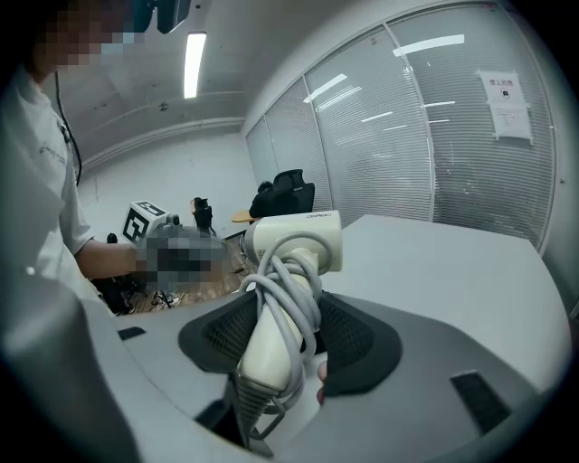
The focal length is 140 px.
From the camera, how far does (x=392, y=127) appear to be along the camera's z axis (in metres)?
0.832

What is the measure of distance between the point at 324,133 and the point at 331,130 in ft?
0.355

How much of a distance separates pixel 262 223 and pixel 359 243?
553 mm

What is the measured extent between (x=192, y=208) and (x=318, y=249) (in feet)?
8.789

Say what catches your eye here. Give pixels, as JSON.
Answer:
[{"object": "barrel", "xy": [294, 238]}]

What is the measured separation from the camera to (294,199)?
3.853 feet

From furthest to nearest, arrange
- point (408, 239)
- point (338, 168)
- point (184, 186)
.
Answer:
point (184, 186)
point (338, 168)
point (408, 239)

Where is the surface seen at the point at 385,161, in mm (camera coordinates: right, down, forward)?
(835, -597, 1005)

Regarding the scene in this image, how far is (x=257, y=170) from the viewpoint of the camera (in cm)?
307.4

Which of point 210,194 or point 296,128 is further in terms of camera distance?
point 210,194

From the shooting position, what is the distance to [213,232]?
2531mm

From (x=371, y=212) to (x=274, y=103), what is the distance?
7.188 ft

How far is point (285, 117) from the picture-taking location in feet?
5.627

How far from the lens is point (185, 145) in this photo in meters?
2.413

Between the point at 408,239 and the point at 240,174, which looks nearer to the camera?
the point at 408,239

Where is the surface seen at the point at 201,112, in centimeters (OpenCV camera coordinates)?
(-204.8, -264.1, 221.8)

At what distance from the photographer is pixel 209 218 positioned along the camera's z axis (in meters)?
2.361

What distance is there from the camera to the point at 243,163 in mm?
3179
